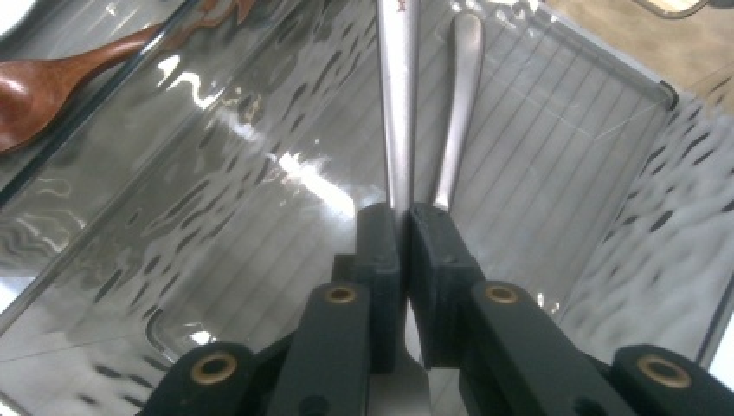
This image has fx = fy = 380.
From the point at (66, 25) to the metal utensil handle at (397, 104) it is 0.201m.
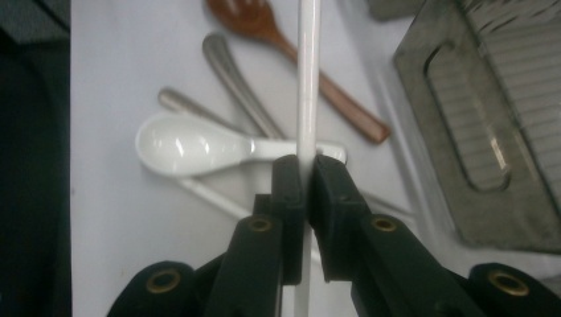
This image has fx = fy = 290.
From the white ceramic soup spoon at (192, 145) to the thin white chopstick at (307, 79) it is 0.126m.
